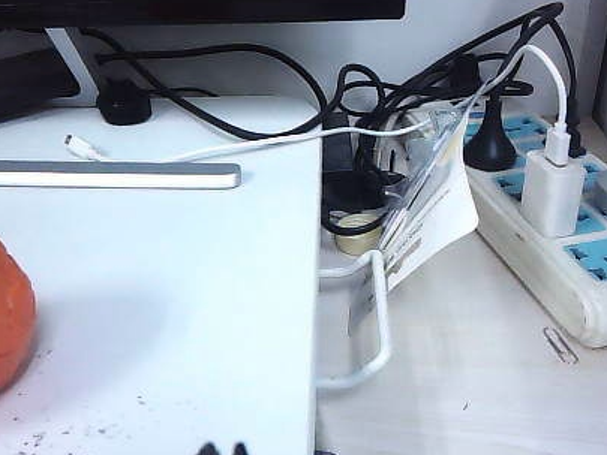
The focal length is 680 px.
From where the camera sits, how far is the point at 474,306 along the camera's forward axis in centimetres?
39.5

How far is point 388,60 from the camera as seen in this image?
0.593 meters

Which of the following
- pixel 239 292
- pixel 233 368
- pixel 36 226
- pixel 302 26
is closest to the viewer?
pixel 233 368

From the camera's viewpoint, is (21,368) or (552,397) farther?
(552,397)

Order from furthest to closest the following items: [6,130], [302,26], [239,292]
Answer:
[302,26] > [6,130] > [239,292]

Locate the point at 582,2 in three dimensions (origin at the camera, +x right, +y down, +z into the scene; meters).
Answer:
(0.229, -0.185, 0.558)

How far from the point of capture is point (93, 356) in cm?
28.0

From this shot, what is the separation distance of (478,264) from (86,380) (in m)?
0.255

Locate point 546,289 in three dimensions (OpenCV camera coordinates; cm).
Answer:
(13.3, 3.4, 37.9)

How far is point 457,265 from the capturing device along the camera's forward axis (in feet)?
1.406

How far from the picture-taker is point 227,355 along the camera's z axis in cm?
27.7

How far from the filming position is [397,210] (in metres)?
0.410

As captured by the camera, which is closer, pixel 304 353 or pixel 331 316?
pixel 304 353

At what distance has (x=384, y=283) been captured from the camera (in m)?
0.352

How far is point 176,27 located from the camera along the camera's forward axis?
55.4 centimetres

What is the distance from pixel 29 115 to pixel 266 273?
28.1cm

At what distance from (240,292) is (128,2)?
203 mm

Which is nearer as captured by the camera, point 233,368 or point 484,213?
point 233,368

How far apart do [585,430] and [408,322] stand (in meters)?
0.103

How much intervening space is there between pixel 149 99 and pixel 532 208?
11.18 inches

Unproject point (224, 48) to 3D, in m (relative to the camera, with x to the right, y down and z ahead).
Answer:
(-0.066, -0.149, 0.558)

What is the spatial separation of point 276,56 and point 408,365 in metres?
0.304

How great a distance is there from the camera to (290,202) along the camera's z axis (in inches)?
15.08
